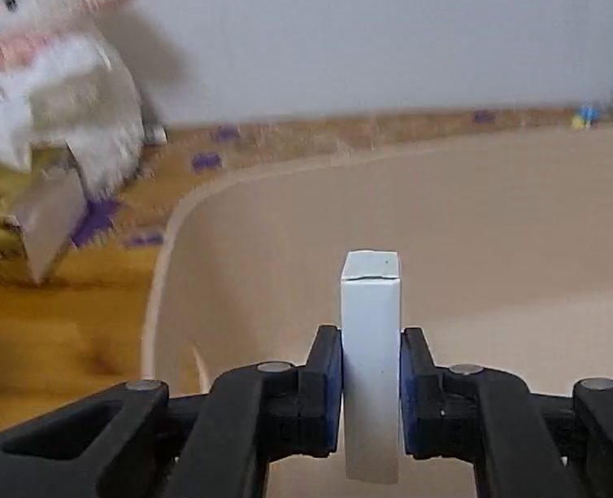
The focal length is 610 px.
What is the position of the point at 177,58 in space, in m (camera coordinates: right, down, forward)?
(-0.123, -0.174, 0.538)

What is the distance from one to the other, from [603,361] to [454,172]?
0.141m

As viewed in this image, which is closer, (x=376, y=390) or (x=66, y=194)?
(x=376, y=390)

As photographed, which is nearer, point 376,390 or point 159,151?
point 376,390

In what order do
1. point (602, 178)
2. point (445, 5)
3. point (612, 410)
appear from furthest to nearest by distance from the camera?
1. point (445, 5)
2. point (602, 178)
3. point (612, 410)

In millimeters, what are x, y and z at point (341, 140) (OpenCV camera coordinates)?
(31, -100, 555)

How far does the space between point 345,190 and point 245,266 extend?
59mm

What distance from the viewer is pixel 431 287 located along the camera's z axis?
0.316 metres

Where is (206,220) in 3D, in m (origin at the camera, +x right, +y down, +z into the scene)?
(-0.043, -0.012, 0.259)

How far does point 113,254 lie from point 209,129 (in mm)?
199

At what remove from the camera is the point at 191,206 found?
25.0 centimetres

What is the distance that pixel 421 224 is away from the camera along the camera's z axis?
11.58 inches

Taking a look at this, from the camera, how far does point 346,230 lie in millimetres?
289

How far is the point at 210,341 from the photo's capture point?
0.882ft

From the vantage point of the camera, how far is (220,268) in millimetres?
275

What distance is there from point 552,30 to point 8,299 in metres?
0.531

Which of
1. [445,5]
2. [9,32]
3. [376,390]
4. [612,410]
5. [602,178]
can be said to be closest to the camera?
[612,410]

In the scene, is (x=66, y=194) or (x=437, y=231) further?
(x=66, y=194)

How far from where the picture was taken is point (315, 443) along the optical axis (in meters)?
0.101

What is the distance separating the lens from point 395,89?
1.843ft

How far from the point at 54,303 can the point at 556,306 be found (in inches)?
12.77

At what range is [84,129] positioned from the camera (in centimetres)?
46.2

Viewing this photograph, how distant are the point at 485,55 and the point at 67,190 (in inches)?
15.59
